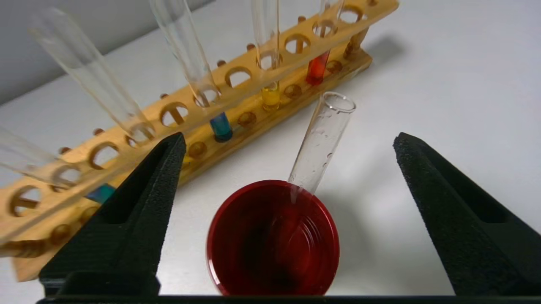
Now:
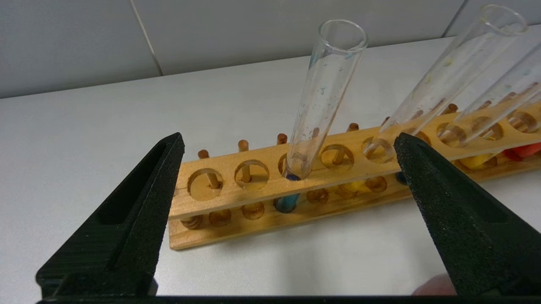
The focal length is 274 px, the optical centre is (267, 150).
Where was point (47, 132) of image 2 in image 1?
out of view
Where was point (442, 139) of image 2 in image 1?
[198, 102]
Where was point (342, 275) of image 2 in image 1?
[184, 241]
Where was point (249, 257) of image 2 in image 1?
hidden
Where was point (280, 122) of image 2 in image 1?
[110, 122]
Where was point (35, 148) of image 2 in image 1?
out of view
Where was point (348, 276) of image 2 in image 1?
[189, 239]
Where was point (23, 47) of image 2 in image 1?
out of view
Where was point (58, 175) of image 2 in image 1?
out of view
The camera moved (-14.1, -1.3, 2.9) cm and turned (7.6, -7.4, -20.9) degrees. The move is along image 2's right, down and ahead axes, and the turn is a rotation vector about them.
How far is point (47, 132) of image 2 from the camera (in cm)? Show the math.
Same point in image 1: out of view, so can't triangulate
Estimated depth ~ 30.2 cm
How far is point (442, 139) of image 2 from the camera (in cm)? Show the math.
Same point in image 1: (198, 102)
Lens distortion: small
With the camera's turn undone = (198, 102) rotated by (-7.6, 7.4, 20.9) degrees = (249, 124)
Shift in x = 249 - 442 = -193 px
Pixels from centre = 249 - 267 = -18 px
Depth = (focal length * move right - pixels from centre * move ahead) / shift = (274 * (-14.1) - (-18) * 2.9) / (-193) = (-3863.4 - (-52.2)) / (-193) = -3811.2 / (-193) = 19.7 cm
